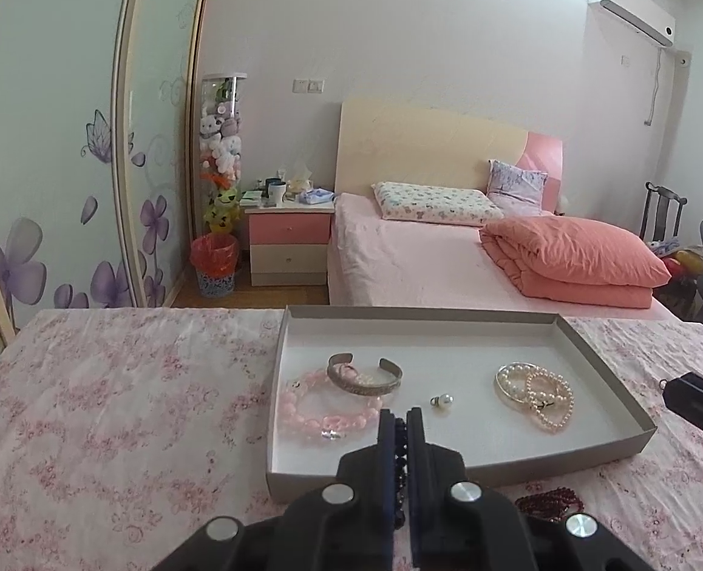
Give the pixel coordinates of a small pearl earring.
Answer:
[442, 402]

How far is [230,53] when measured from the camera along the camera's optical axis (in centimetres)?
177.4

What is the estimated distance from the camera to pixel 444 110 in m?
2.044

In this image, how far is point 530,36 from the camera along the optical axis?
1.825 meters

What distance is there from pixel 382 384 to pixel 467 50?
2.285 m

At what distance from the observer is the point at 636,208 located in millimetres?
2424

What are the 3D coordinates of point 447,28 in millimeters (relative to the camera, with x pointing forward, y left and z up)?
(1811, -505, 1581)

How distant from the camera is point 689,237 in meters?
1.949

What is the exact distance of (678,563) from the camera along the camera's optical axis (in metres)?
0.133

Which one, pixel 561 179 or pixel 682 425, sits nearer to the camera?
pixel 682 425

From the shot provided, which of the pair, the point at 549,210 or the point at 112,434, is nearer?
the point at 112,434

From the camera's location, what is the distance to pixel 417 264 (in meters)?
1.363

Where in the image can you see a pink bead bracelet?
[316,413]

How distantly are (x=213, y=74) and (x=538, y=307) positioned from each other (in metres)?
1.961

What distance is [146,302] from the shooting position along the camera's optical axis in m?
1.522

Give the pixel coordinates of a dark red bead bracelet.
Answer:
[550,504]

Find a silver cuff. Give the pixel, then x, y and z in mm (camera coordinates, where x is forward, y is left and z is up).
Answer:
[365, 379], at (320, -12, -82)

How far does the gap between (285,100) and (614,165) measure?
2.400 m

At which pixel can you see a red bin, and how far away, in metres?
(215, 264), 1.832 metres

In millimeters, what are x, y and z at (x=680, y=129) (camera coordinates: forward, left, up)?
(1946, -2581, 1414)

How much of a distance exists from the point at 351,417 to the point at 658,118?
3429mm

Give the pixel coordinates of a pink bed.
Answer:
(431,255)

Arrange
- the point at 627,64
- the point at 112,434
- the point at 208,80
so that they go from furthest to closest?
the point at 627,64 → the point at 208,80 → the point at 112,434
